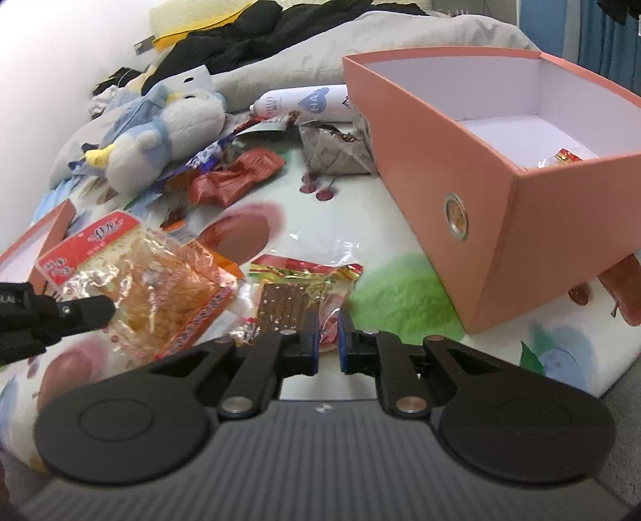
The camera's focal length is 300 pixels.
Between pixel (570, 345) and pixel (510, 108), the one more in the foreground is pixel (570, 345).
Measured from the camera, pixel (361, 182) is 31.1 cm away.
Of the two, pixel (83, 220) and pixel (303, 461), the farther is pixel (83, 220).
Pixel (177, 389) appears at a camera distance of 5.7 cm.
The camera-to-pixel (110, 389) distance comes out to 5.1 cm.
